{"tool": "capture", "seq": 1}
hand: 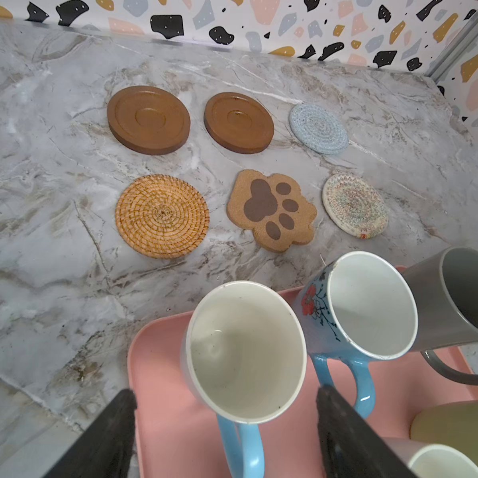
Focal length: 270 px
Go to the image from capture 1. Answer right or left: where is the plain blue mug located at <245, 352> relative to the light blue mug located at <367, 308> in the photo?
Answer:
Left
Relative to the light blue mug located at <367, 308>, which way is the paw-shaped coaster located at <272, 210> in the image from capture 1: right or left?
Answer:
Left
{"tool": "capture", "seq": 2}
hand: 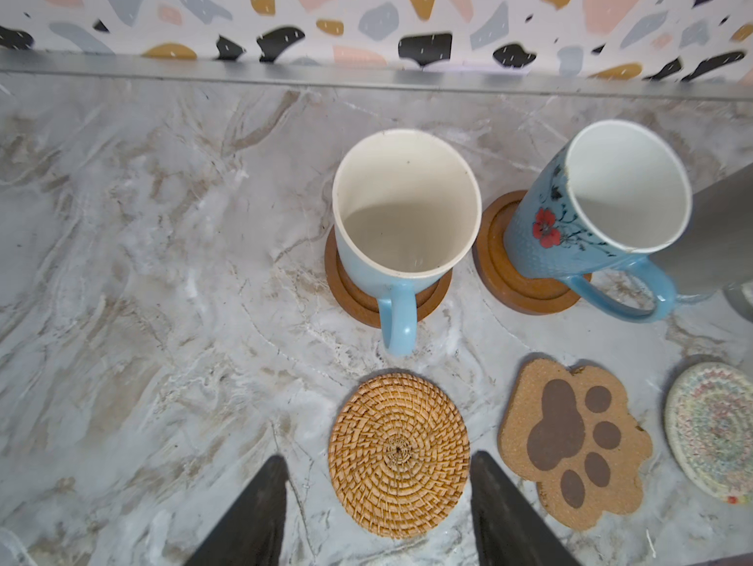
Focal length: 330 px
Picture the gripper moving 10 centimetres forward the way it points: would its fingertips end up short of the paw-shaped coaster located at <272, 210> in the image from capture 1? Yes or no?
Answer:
Yes
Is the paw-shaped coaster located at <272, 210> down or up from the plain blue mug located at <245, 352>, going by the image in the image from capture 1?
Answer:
Up
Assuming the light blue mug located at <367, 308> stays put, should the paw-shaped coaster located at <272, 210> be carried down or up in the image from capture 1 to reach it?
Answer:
Down
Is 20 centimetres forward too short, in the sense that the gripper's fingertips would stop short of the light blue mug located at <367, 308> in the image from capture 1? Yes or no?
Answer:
No
